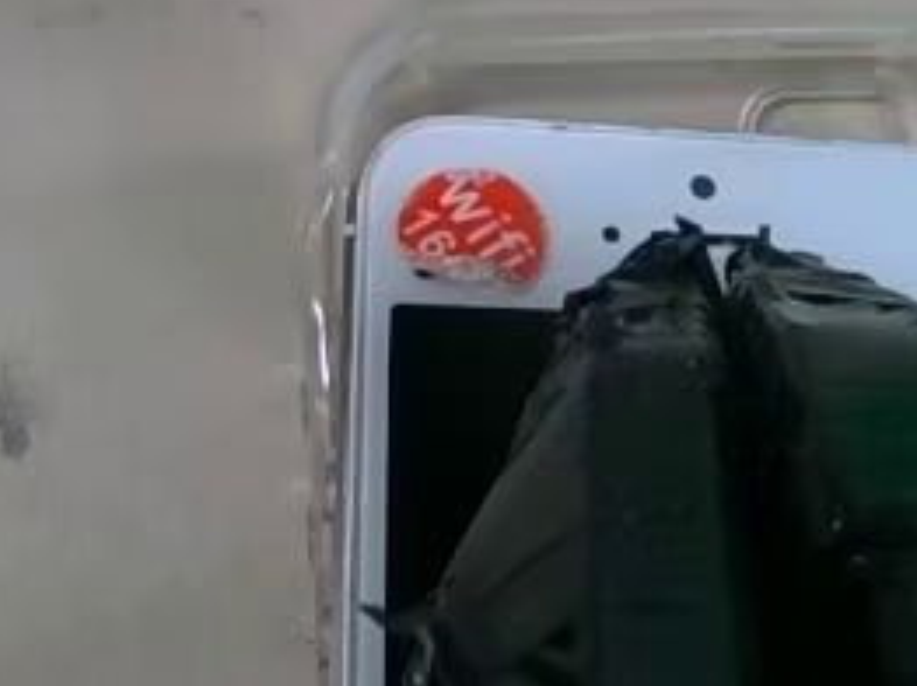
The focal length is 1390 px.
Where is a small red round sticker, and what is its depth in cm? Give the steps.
Location: (474, 225)
Endpoints: (401, 215), (546, 235)
Size in the image = √((546 - 401)² + (235 - 215)²) = 146 px
Physical size ≈ 1.1 cm
Depth = focal length · physical size / size in the image = 1390 · 1.1 / 146 = 10.5 cm
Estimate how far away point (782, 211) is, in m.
0.109
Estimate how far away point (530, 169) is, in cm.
10.6
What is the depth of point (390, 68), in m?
0.115
